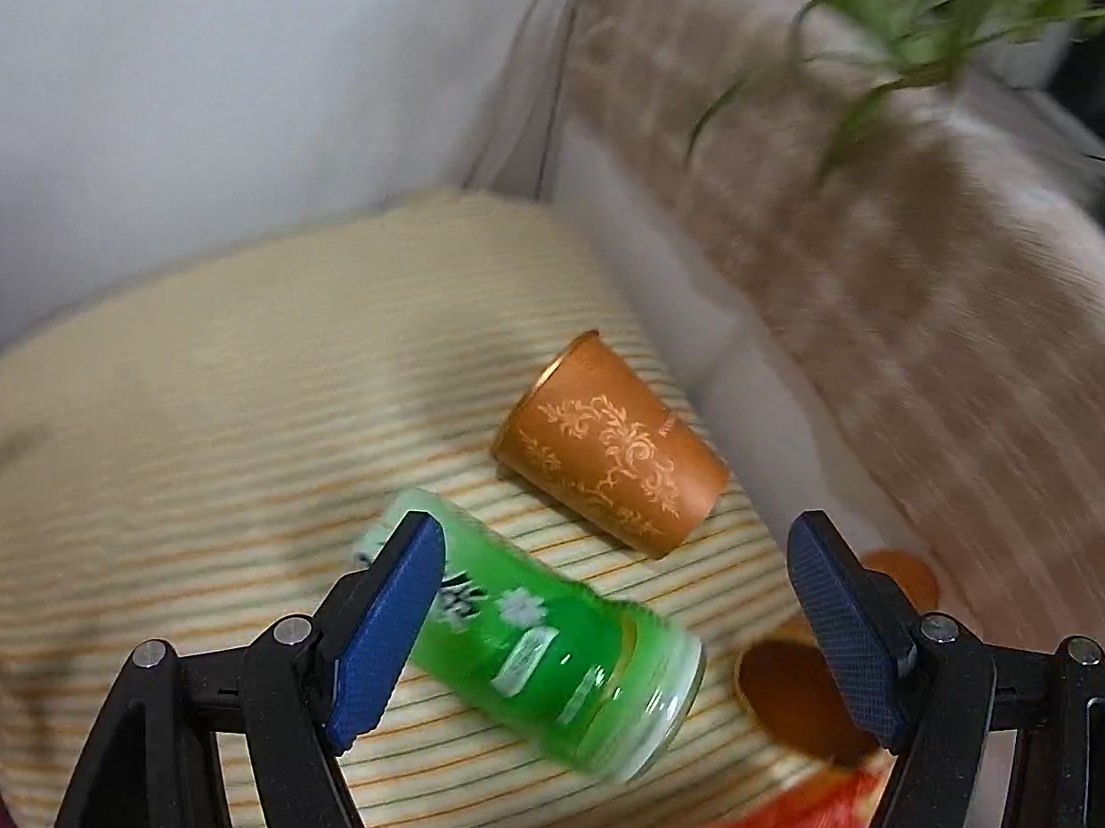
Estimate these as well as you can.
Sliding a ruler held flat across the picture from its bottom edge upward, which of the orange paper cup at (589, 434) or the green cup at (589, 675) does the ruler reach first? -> The green cup.
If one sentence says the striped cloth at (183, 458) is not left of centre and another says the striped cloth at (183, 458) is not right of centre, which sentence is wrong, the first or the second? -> The first.
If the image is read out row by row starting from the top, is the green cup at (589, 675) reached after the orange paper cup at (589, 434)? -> Yes.
